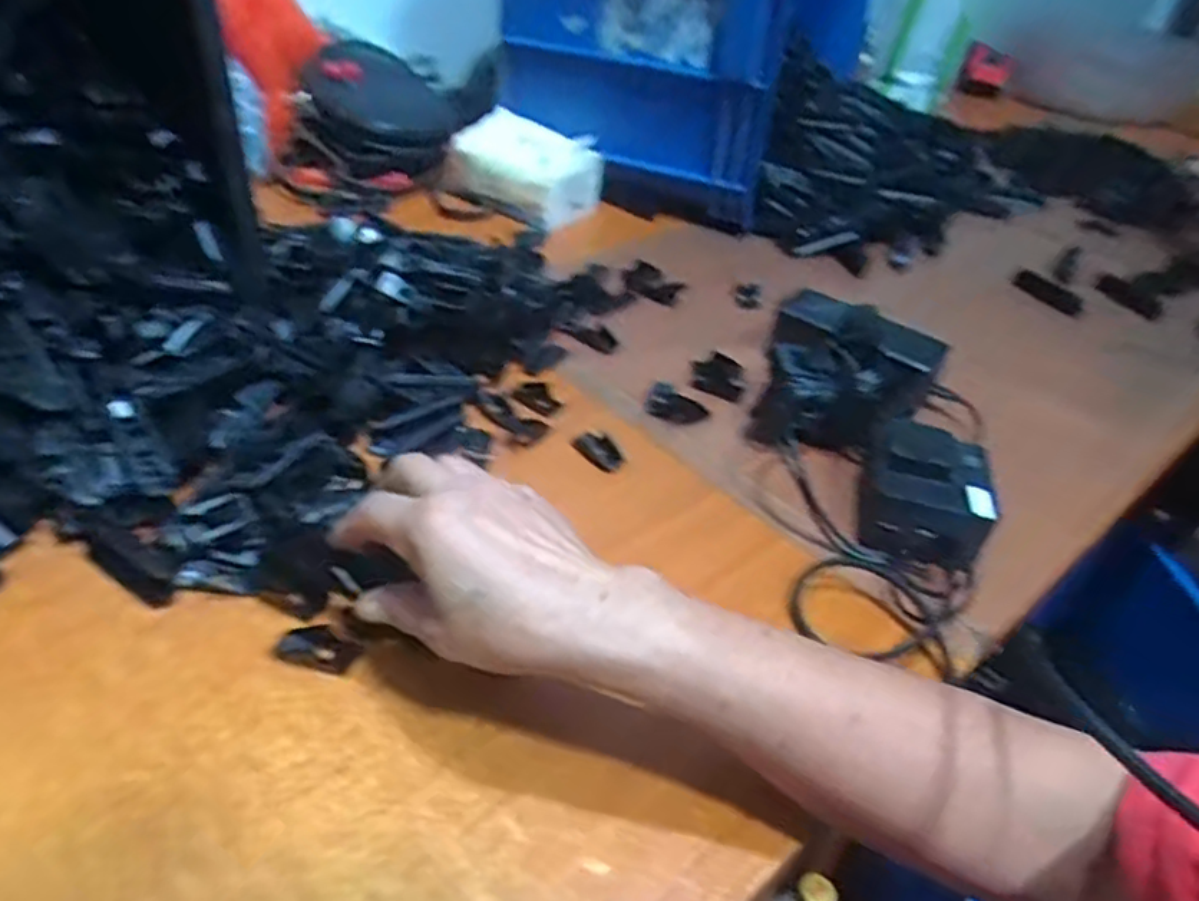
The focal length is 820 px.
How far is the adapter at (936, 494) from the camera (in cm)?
50.8
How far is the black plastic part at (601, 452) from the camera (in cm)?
54.5
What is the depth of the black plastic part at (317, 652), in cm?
41.2
